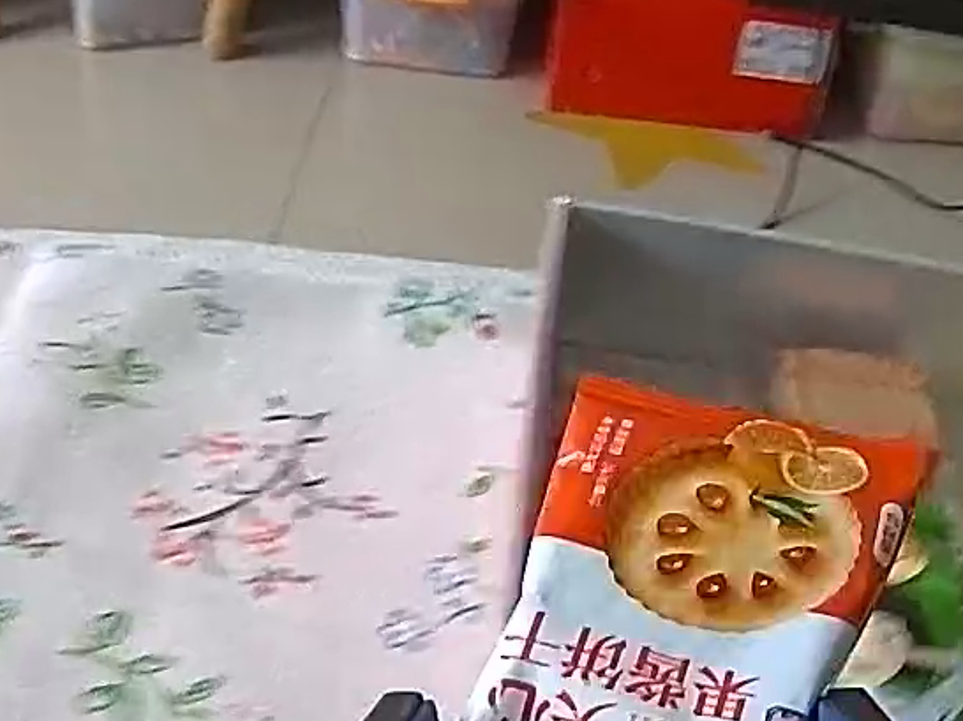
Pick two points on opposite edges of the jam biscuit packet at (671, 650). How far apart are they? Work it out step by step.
Physical span ≈ 4.0 cm
Edge pixels: (508, 616), (836, 685)
Span in the image = √((836 − 508)² + (685 − 616)²) = 335 px
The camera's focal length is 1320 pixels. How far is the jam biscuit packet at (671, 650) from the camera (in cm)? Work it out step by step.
Depth = focal length × physical span ÷ span in the image = 1320 × 4.0 ÷ 335 = 15.8 cm
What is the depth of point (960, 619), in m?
0.238
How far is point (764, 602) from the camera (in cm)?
15.6
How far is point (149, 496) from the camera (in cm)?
27.9
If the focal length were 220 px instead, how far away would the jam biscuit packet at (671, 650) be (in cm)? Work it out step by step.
Depth = focal length × physical span ÷ span in the image = 220 × 4.0 ÷ 335 = 2.6 cm
